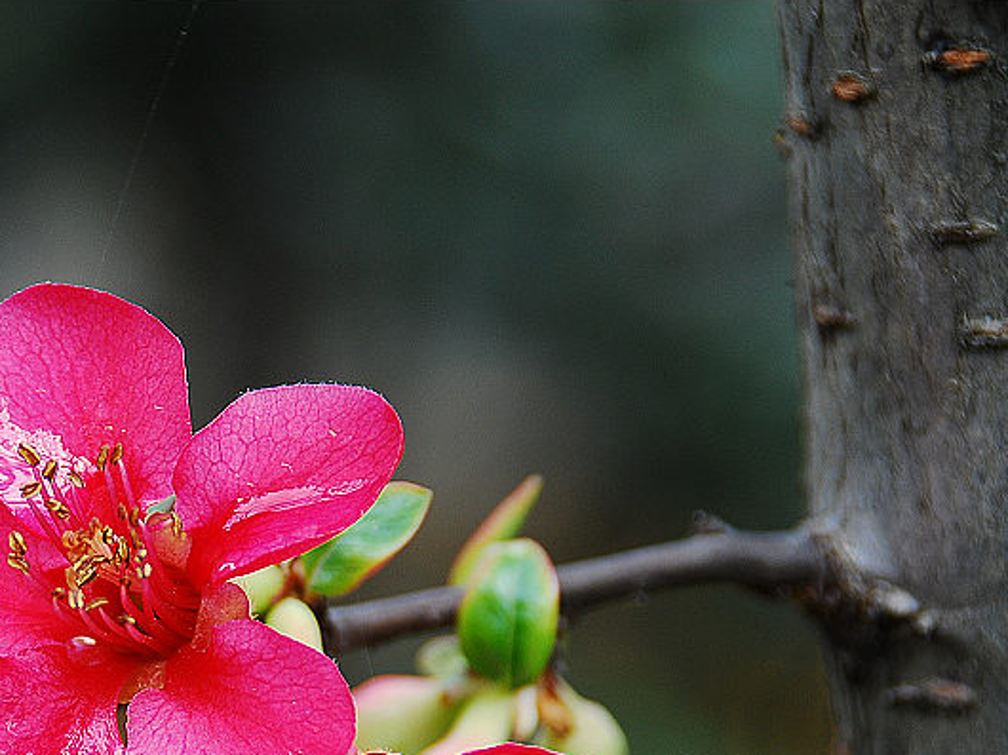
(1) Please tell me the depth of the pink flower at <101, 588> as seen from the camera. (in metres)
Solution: The pink flower at <101, 588> appears at a camera distance of 0.145 metres.
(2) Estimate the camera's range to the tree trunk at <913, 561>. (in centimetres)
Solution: Relative to the camera, the tree trunk at <913, 561> sits at a depth of 17.0 centimetres.
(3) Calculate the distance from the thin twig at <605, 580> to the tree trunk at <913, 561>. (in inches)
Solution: The actual distance between the thin twig at <605, 580> and the tree trunk at <913, 561> is close to 1.0 inches.
